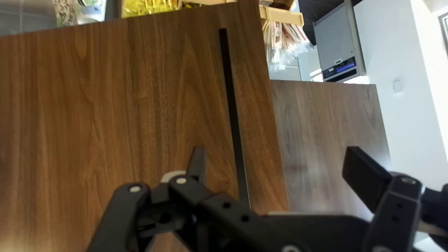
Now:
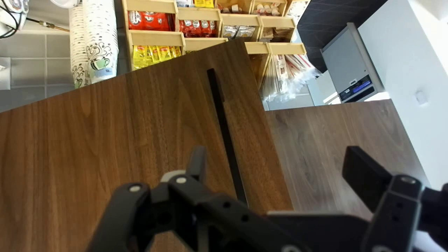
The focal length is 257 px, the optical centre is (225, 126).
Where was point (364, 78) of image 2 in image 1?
[349, 59]
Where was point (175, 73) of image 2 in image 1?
[182, 26]
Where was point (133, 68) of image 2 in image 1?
[123, 11]
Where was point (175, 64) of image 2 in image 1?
[183, 16]
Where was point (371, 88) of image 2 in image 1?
[354, 70]
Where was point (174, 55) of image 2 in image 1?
[169, 3]
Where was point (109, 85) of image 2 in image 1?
[109, 27]
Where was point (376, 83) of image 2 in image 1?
[360, 66]
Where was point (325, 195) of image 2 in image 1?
[301, 167]
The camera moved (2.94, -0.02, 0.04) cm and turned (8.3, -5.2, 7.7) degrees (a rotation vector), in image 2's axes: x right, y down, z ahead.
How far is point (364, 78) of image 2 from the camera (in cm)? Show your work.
Match in image 1: (349, 59)
Lens distortion: small
Corrected for the turn = (349, 59) rotated by (-8.3, 5.2, -7.7) degrees = (367, 78)
Disparity in x = 367 − 364 = 3 px, too small to triangulate
Depth ≈ 266.5 cm
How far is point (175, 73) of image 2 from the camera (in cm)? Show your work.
Match in image 1: (182, 26)
Lens distortion: small
Corrected for the turn = (182, 26) rotated by (-8.3, 5.2, -7.7) degrees = (197, 72)
Disparity in x = 197 − 175 = 22 px
Pixels from centre = 197 − 225 = -28 px
Depth = (focal length × move right − pixels from centre × move ahead) ÷ disparity = (257 × 2.94 − (-28) × 0.04) ÷ 22 = (755.58 − (-1.12)) ÷ 22 = 756.7 ÷ 22 = 34.4 cm
